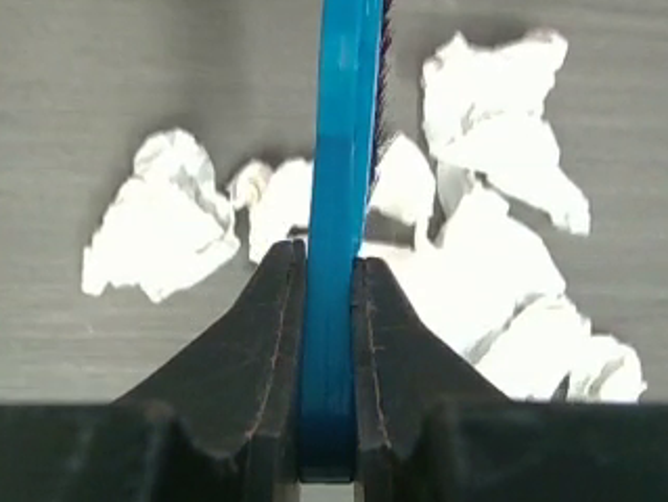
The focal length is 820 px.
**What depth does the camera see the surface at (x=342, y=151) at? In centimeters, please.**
It's about 13.3 cm away.

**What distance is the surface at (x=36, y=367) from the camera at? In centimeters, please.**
It's 36.1 cm away.

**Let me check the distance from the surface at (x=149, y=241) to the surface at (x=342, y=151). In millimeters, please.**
The distance is about 228 mm.

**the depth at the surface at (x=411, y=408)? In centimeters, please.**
8.0 cm, roughly.

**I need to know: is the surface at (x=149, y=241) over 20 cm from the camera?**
yes

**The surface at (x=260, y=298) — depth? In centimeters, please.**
Roughly 11.9 cm from the viewpoint.

